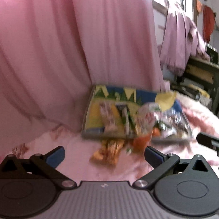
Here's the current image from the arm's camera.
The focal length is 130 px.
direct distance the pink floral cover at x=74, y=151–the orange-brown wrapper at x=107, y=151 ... 84 millimetres.
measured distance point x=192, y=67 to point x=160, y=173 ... 975 millimetres.
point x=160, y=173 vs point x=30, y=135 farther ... Point x=30, y=135.
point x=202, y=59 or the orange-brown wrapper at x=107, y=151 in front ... The orange-brown wrapper at x=107, y=151.
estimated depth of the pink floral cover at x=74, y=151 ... 292 millimetres.
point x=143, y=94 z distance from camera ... 521 millimetres.
